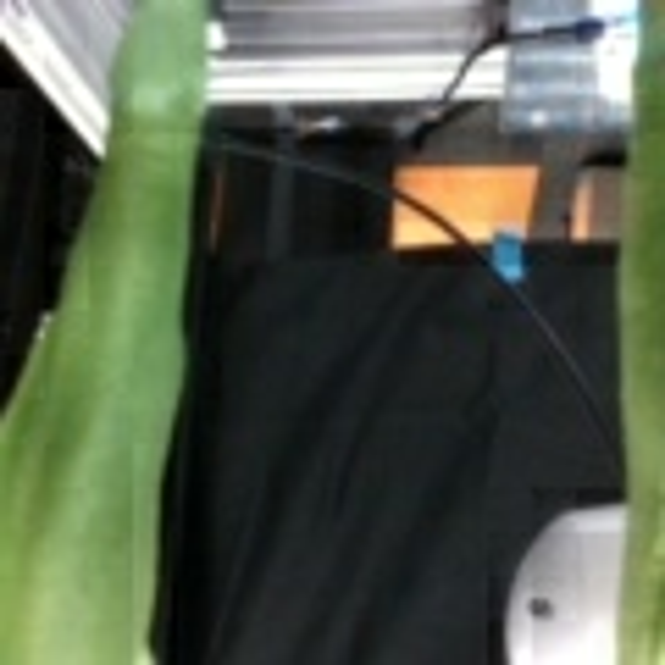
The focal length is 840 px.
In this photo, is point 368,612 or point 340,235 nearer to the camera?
point 368,612

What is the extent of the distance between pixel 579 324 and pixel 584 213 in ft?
3.52

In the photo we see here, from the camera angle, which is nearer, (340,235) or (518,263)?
(518,263)

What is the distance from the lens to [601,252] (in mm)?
1136

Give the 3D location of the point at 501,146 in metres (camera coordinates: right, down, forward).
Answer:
(0.369, -0.551, 2.191)

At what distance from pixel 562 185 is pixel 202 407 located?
147.7 cm

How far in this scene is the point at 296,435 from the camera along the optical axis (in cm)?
113.2

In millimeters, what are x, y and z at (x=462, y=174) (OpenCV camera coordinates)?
(285, -508, 2315)

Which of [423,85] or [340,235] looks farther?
[340,235]

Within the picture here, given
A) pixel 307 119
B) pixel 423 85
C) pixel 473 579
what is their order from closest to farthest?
1. pixel 423 85
2. pixel 473 579
3. pixel 307 119

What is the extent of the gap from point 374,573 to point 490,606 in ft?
0.50

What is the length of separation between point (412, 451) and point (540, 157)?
1337 mm

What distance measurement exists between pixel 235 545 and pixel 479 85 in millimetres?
713

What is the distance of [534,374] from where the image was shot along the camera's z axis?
111.9 cm

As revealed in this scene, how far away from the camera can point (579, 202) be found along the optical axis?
217.3cm

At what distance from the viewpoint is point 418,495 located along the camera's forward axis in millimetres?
1100

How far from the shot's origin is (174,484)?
41.77 inches

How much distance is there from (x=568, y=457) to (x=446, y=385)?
183mm

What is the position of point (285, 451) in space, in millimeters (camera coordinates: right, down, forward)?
(-100, 125, 1128)

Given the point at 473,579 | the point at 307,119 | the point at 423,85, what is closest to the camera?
the point at 423,85

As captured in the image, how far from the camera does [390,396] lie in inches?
44.52

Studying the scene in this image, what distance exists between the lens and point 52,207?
202.7 centimetres

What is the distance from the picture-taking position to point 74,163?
2.17 metres
